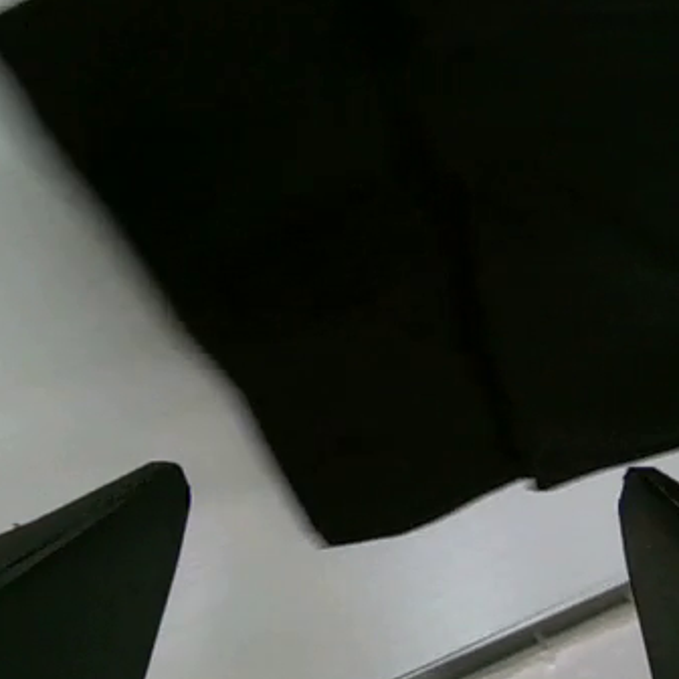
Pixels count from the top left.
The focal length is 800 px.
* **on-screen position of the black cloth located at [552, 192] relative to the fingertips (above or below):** above
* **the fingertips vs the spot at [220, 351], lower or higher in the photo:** lower
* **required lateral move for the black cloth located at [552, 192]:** right
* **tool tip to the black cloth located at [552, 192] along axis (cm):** 11.3
